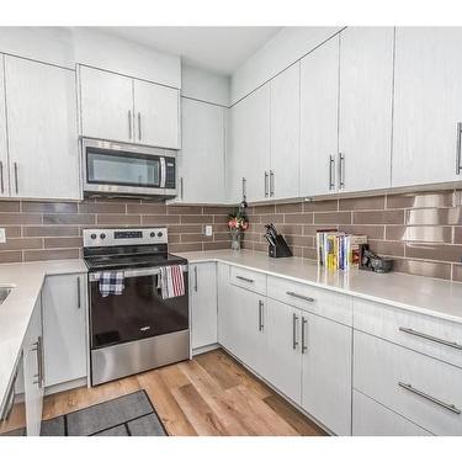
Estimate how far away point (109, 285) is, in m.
1.945
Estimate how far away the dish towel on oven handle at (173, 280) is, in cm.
216.8
